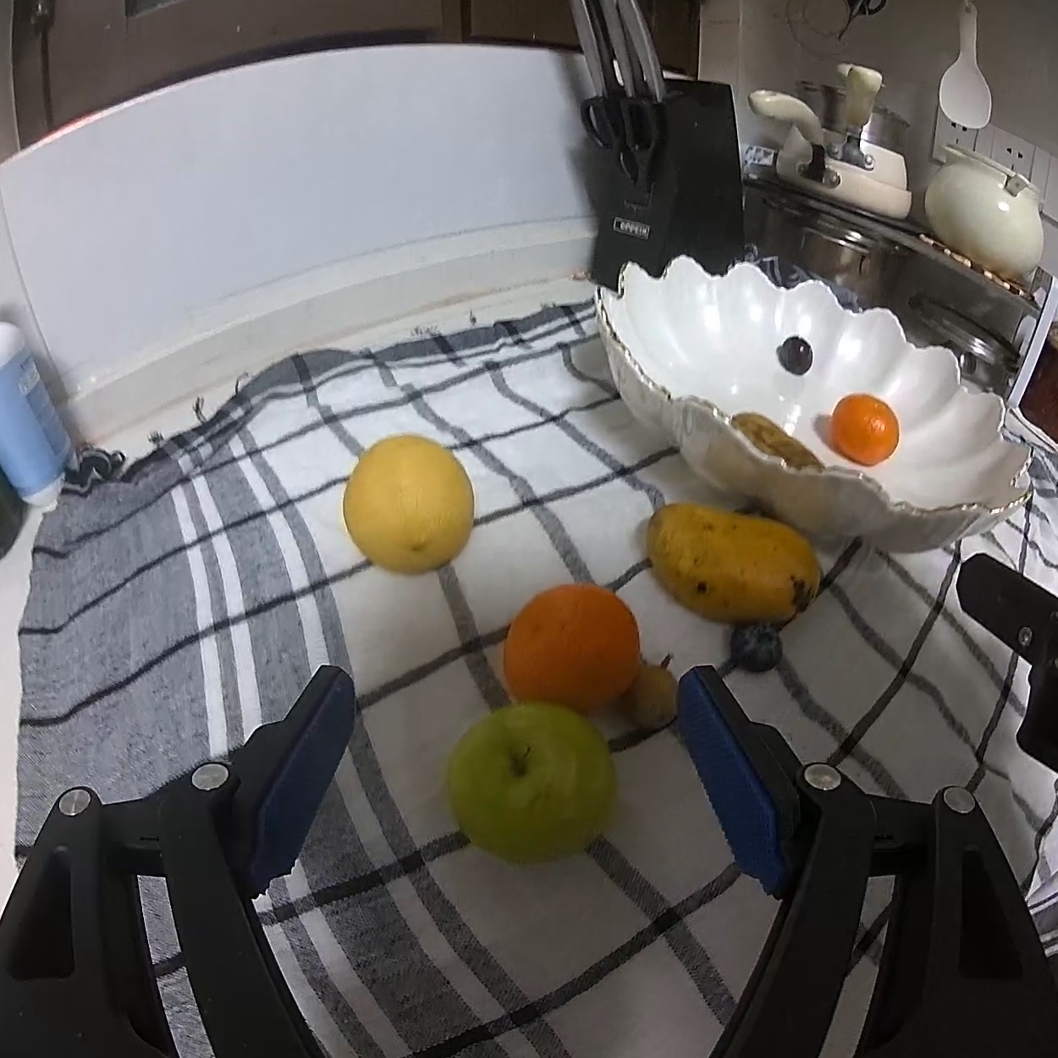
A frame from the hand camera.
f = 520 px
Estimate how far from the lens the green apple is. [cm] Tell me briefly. 12.3 cm or so.
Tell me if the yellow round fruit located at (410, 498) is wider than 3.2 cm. yes
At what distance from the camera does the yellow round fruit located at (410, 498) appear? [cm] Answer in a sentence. It's about 19.4 cm away.
